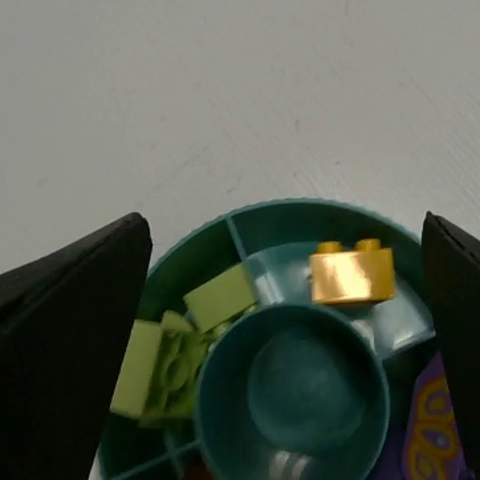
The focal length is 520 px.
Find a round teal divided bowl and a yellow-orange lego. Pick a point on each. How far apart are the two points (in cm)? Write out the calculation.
Round teal divided bowl: pixel (293, 390), depth ≈ 18.5 cm
Yellow-orange lego: pixel (357, 275), depth ≈ 19.7 cm
Difference in the image plane ≈ 4.6 cm
Depth difference = 19.7 - 18.5 = 1.2 cm
Distance = sqrt(difference in the image plane^2 + depth difference^2) = sqrt(4.6^2 + 1.2^2) = 4.8 cm
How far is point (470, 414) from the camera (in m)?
0.109
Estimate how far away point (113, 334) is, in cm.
12.5
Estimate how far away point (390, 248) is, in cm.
20.2
